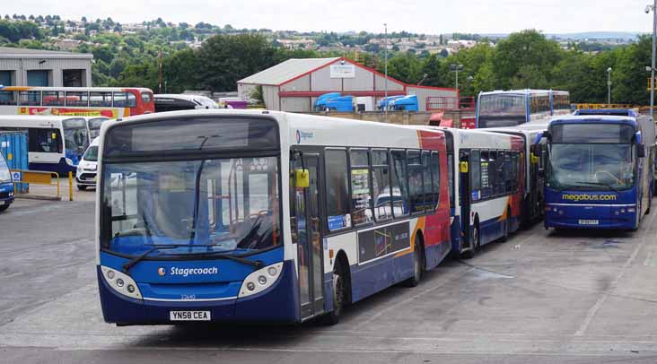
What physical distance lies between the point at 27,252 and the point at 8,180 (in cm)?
1042

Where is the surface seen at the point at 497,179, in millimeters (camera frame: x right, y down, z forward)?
(4132, -55, 24609)

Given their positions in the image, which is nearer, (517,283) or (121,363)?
(121,363)

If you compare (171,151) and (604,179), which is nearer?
(171,151)

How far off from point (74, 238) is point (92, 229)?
1510 mm

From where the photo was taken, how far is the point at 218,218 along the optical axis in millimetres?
10945

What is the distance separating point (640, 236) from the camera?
2638 centimetres

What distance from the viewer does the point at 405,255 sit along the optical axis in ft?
53.0

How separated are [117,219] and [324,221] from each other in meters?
2.58

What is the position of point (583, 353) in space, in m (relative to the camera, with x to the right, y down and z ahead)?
(2.74, 1.84, 10.80)

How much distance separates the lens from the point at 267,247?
1093cm

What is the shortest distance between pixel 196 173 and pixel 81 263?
10225 millimetres

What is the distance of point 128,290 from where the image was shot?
1120 centimetres

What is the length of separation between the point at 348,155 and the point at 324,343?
116 inches

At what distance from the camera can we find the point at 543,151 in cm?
2783

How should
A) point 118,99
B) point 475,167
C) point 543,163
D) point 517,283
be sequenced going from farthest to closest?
point 118,99 > point 543,163 > point 475,167 > point 517,283

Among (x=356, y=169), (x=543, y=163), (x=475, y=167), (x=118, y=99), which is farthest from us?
(x=118, y=99)

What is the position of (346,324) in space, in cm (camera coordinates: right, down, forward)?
(23, 186, 1314)

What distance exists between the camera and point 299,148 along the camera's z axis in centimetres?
1160

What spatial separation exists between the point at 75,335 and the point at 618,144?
16955 millimetres

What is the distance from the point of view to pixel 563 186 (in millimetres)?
25812

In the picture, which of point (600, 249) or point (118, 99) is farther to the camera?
point (118, 99)

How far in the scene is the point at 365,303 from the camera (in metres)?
15.2
